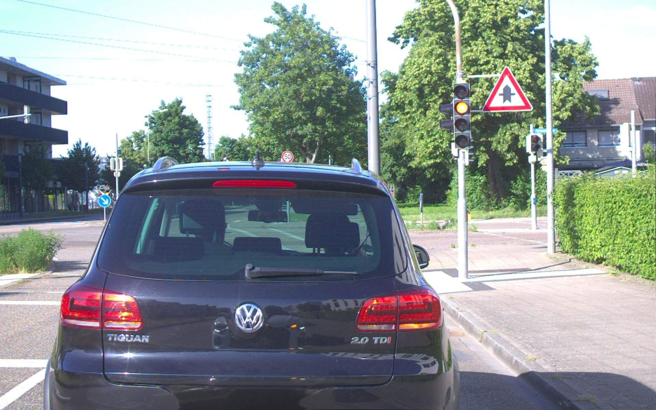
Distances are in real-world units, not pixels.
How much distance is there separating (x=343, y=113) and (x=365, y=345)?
2548 inches

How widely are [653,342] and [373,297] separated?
6.86 meters

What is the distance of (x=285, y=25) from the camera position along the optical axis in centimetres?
6834

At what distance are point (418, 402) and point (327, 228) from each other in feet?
2.62

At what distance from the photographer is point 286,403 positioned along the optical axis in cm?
466

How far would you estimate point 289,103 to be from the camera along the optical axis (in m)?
67.8

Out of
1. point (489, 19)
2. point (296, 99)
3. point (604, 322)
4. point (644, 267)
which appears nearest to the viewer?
point (604, 322)

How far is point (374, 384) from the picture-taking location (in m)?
4.61

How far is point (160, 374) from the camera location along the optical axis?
15.2ft

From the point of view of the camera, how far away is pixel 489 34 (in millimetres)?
50262

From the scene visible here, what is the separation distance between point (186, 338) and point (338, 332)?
0.61 m

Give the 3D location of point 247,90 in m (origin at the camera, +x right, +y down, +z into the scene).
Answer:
(-4.67, -6.55, 70.00)

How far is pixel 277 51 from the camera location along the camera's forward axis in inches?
2677

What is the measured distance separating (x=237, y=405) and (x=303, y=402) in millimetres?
289

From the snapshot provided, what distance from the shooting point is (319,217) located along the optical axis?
15.8ft

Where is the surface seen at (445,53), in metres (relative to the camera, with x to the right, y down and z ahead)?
(5.04, -6.18, 49.42)

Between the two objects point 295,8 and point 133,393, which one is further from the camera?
point 295,8

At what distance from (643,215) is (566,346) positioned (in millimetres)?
7326

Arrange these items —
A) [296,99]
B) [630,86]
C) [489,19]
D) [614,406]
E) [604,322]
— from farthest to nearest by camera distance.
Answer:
[630,86], [296,99], [489,19], [604,322], [614,406]

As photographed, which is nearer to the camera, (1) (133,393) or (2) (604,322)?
(1) (133,393)

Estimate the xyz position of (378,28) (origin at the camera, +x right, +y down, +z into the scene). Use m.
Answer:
(2.32, -7.54, 51.55)

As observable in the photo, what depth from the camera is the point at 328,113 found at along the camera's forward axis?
2612 inches

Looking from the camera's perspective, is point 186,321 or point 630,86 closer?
point 186,321
